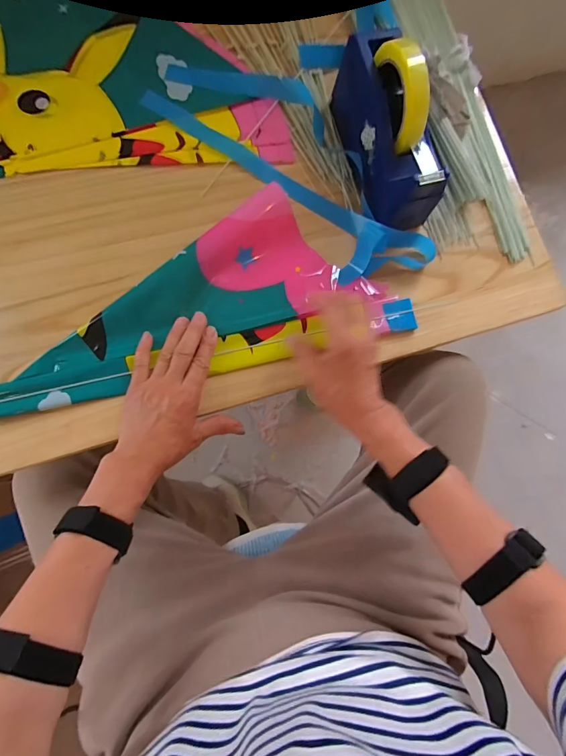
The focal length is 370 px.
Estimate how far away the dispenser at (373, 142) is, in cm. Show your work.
Edge pixels: (355, 33), (414, 229)
Real span ~ 24.1 cm
Apparent span = sqrt((414 - 355)**2 + (229 - 33)**2) = 205 px
Depth = focal length * real span / apparent span = 370 * 24.1 / 205 = 43.5 cm
